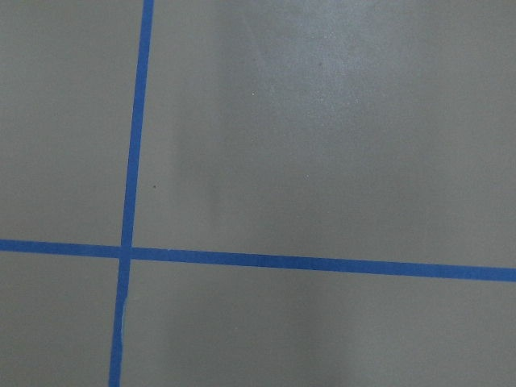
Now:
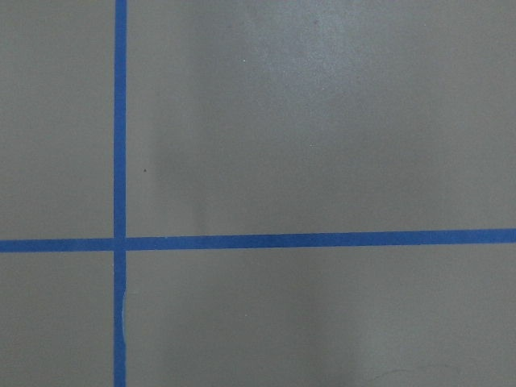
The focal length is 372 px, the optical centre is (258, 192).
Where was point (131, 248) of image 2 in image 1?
[136, 257]
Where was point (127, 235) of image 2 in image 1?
[133, 245]
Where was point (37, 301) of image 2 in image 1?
[43, 300]
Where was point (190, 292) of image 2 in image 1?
[188, 303]
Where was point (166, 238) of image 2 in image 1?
[169, 250]
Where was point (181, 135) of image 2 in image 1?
[191, 153]
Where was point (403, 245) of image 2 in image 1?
[394, 275]
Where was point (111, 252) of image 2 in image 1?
[117, 260]
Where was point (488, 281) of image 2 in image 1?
[474, 317]
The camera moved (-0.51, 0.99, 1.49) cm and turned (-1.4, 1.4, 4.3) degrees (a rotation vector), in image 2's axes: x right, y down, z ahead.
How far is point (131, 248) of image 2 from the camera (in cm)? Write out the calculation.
In image 1: (136, 257)
Lens distortion: small
Without the rotation = (136, 257) rotated by (1.4, -1.4, -4.3) degrees = (131, 257)
Shift in y = 257 − 248 = 9 px, too small to triangulate
Estimated depth ≈ 29.2 cm
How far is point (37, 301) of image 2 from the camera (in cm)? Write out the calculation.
In image 1: (43, 300)
Lens distortion: small
Without the rotation = (43, 300) rotated by (1.4, -1.4, -4.3) degrees = (41, 308)
Shift in y = 308 − 301 = 7 px, too small to triangulate
Estimated depth ≈ 29.7 cm
